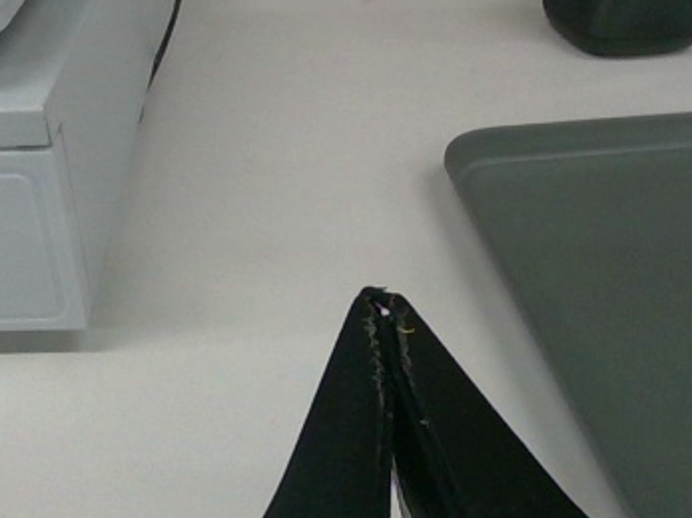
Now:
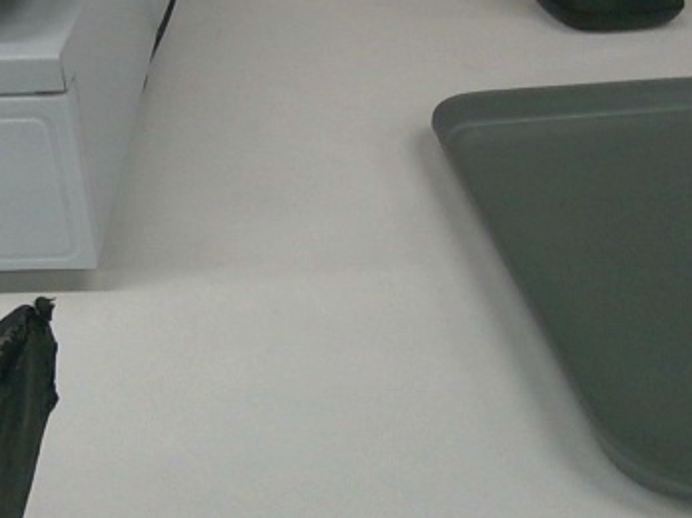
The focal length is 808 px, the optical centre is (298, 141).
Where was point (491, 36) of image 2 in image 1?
[503, 63]
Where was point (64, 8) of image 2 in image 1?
[51, 51]
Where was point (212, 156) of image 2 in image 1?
[211, 196]
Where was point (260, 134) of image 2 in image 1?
[262, 172]
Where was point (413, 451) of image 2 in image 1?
out of view
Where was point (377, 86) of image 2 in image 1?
[385, 118]
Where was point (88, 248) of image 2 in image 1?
[77, 307]
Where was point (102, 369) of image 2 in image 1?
[91, 444]
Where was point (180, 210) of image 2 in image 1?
[177, 258]
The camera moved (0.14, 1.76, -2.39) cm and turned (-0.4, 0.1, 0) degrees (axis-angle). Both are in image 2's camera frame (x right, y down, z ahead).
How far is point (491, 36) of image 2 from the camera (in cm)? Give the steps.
In image 1: (503, 63)
Lens distortion: small
With the camera's turn undone = (503, 63) rotated by (0.4, -0.1, 0) degrees = (502, 57)
Disparity in y = 57 - 36 = 21 px
Pixels from centre = 57 - 141 = -84 px
Depth = (focal length × move down - pixels from centre × move ahead) / disparity = (808 × 1.76 - (-84) × (-2.39)) / 21 = (1422.08 - 200.76) / 21 = 1221.32 / 21 = 58.2 cm
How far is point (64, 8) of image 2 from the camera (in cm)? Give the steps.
In image 1: (51, 51)
Lens distortion: small
With the camera's turn undone = (51, 51) rotated by (0.4, -0.1, 0) degrees = (49, 45)
Disparity in y = 45 - 8 = 37 px
Pixels from centre = 45 - 141 = -96 px
Depth = (focal length × move down - pixels from centre × move ahead) / disparity = (808 × 1.76 - (-96) × (-2.39)) / 37 = (1422.08 - 229.44) / 37 = 1192.64 / 37 = 32.2 cm
